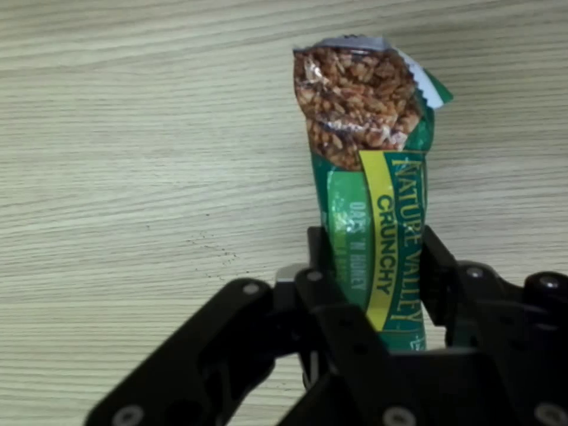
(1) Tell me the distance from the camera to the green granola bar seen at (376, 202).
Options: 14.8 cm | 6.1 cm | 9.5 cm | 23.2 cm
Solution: 14.8 cm
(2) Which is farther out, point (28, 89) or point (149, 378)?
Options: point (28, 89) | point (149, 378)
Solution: point (28, 89)
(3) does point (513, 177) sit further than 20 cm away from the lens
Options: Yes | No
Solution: Yes
